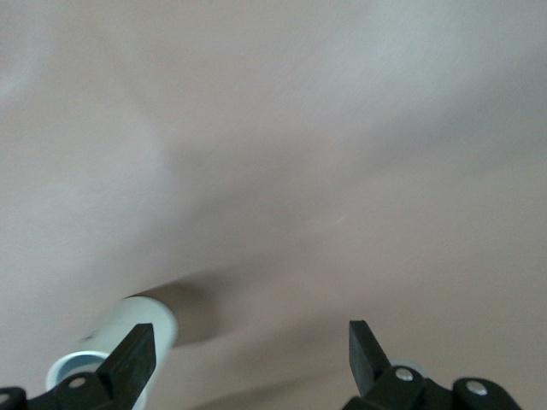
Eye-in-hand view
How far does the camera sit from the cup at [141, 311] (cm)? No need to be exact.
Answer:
34 centimetres
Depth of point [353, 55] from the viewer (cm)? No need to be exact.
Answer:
29 centimetres
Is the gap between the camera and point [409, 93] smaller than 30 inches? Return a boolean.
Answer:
true
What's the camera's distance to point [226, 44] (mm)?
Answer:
296 millimetres
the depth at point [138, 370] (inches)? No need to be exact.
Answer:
5 inches
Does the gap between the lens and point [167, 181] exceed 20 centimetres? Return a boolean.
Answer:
true
